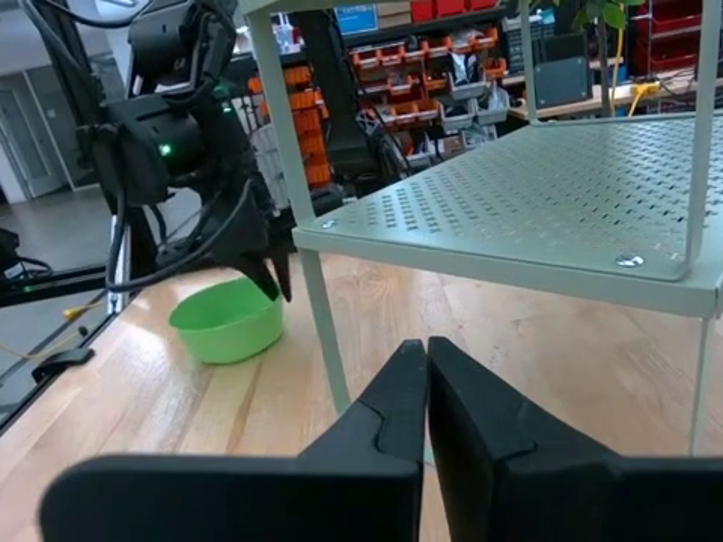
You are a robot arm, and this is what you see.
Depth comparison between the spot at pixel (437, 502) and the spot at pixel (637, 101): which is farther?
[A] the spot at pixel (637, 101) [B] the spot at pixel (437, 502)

A

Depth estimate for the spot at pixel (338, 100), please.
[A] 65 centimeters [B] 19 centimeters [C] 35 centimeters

A

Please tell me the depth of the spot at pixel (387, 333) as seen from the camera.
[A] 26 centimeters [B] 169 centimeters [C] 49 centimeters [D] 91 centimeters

C

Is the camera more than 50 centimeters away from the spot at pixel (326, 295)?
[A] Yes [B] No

B

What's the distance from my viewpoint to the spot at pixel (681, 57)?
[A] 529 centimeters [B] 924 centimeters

A

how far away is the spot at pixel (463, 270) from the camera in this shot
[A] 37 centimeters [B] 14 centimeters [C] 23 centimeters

C

